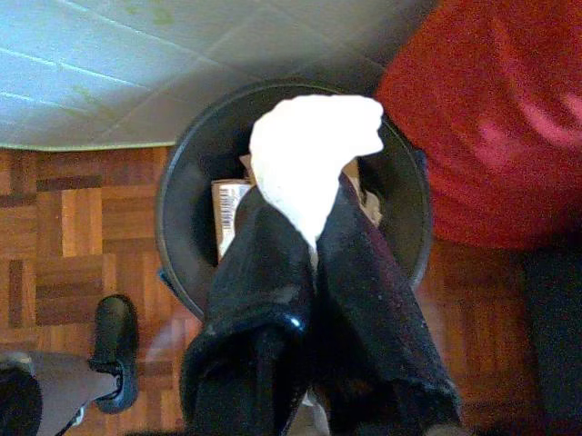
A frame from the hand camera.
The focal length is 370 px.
the spot at x=284, y=52 further from lens than the spot at x=63, y=308
no

Please tell me the depth of the spot at x=240, y=183 as seen from the camera. Report lengths in mm. Roughly is fine.
about 519 mm

Estimate the depth separation of the spot at x=113, y=316 relative to the spot at x=185, y=284. Report lengths in mm. Roughly is fine.
about 236 mm

What distance is the spot at x=346, y=67 from the camera at, in mm? Roughly is fine.
about 444 mm

Estimate how far from the lens the spot at x=523, y=82 is. Report lengths in mm. Roughly is fine.
about 220 mm

The spot at x=240, y=183 is how far from the spot at x=63, y=308, in mm? Roughly is fine.
about 441 mm

What is the distance between the spot at x=113, y=316 and the spot at x=284, y=52, measured point to point, in mm? Roughly is fine.
about 528 mm

